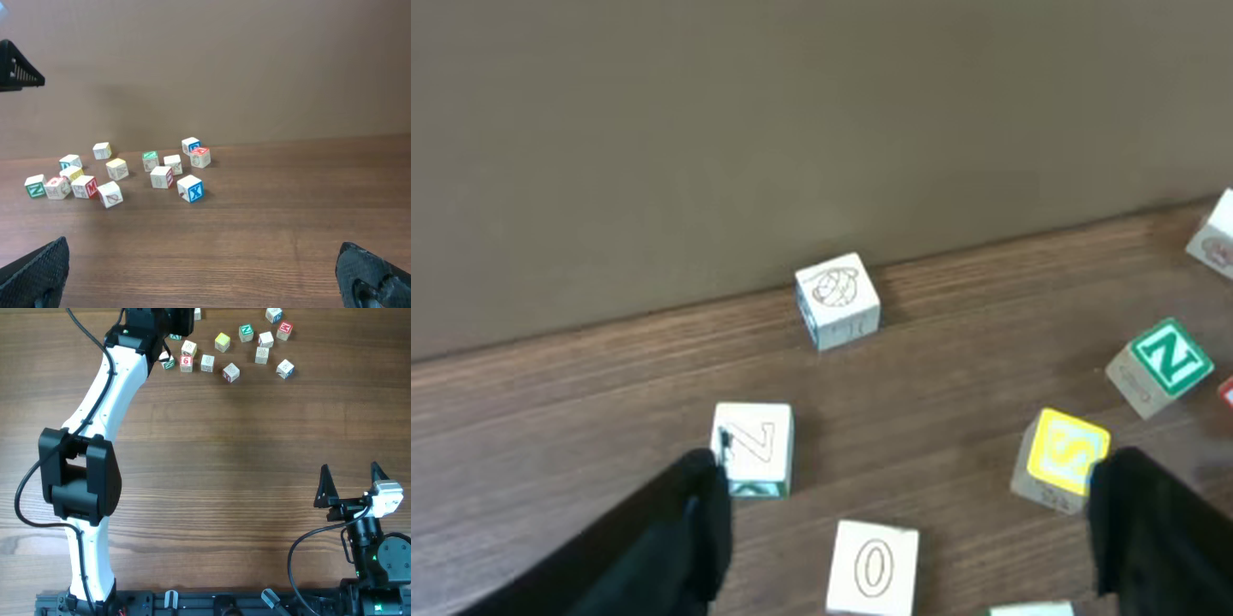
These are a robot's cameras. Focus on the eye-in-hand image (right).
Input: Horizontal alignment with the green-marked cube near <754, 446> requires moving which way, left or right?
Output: Left.
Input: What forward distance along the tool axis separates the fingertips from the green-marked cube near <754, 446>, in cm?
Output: 13.0 cm.
